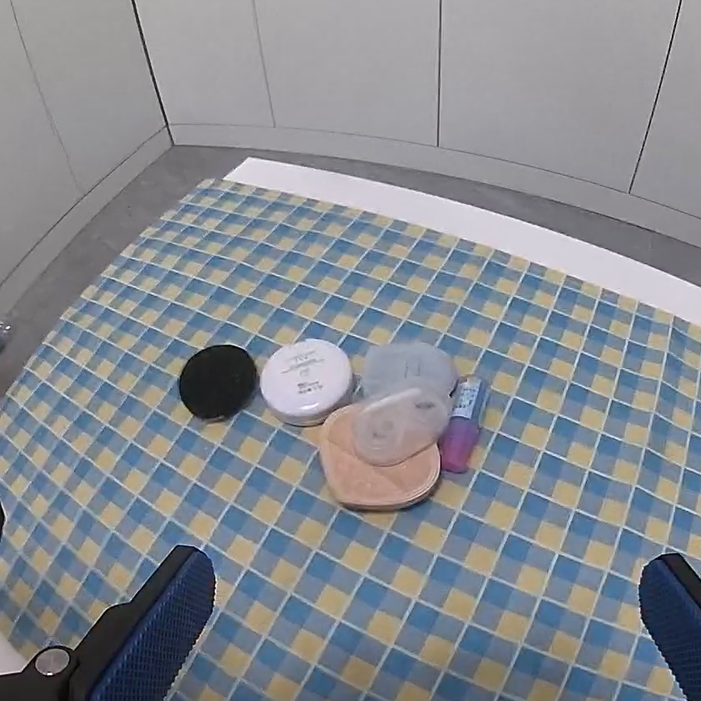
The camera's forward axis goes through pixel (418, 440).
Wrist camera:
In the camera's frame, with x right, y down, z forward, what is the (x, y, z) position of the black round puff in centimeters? -12.9, -1.6, 30.7
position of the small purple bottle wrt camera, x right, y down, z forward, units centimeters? 2.2, 1.6, 28.1
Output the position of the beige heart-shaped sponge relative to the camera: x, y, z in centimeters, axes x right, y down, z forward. -2.5, 3.7, 26.7
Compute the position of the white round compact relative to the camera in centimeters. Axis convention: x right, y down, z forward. -6.9, -1.4, 29.8
